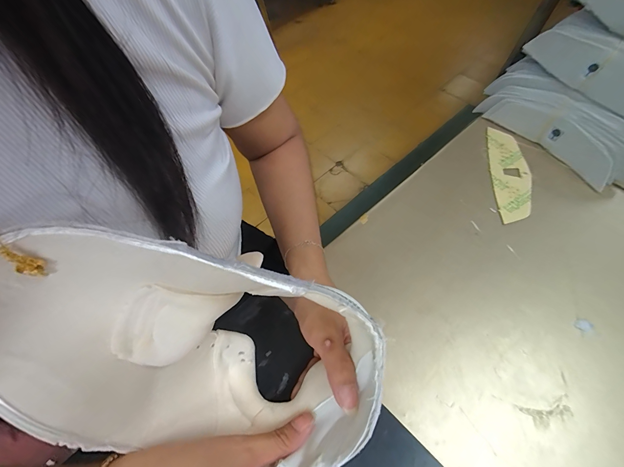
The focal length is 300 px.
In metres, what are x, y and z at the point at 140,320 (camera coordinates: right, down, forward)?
(-0.107, 0.054, 0.190)

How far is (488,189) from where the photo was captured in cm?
44.7

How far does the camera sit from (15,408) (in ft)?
0.51

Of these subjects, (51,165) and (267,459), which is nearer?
(51,165)

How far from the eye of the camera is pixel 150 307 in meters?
0.19

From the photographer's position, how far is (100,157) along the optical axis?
6.77 inches

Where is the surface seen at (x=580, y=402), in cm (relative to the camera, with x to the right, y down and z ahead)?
(26.4, 16.7, 29.9)

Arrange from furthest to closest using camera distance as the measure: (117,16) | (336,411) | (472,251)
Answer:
(472,251) → (336,411) → (117,16)

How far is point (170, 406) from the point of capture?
231 millimetres

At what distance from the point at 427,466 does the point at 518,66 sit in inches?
23.35

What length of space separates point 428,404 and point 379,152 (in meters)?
1.35

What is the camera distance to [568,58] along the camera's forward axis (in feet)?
1.45

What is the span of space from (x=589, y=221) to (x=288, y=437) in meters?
0.46

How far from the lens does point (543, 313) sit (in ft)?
1.13

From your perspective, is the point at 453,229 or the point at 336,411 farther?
the point at 453,229

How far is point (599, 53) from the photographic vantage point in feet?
1.36

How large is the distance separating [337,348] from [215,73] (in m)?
0.21

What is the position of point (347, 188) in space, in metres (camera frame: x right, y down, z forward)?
(0.162, -0.207, 1.396)

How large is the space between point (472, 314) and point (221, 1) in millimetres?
373

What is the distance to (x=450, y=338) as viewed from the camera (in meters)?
0.34

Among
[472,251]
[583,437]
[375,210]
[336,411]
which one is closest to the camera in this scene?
[336,411]

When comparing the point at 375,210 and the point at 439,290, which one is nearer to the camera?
the point at 439,290

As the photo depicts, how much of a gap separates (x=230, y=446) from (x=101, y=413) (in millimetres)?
83
